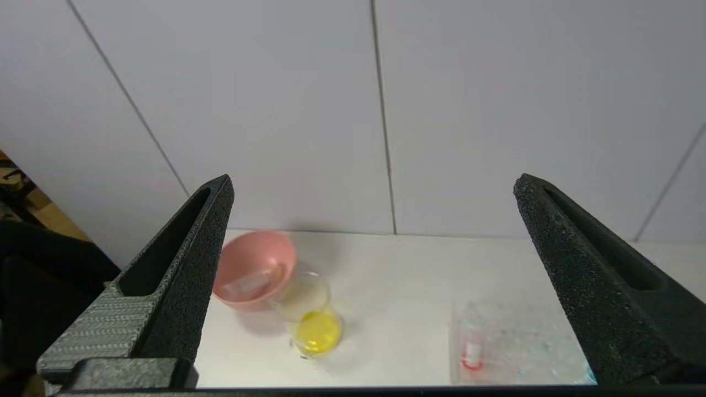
What distance separates the spot at [480, 115] from the camera? Roughly is fine. Answer: around 19 in
Please estimate how far the spot at [137, 246] lies from the spot at [480, 115]. Roughly is fine. Answer: around 34 in
Guess how far the spot at [281, 146] is from the lens. Roughly is fine. Answer: around 23 in
Quick one: depth of the spot at [30, 132]? Roughly is fine. Answer: around 26 in
